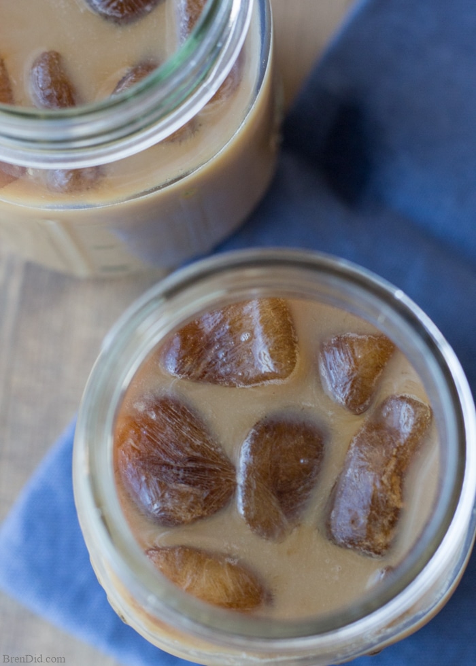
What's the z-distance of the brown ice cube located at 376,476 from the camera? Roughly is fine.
around 10 in
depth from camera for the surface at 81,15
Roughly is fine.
around 11 in
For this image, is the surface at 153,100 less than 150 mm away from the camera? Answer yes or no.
no
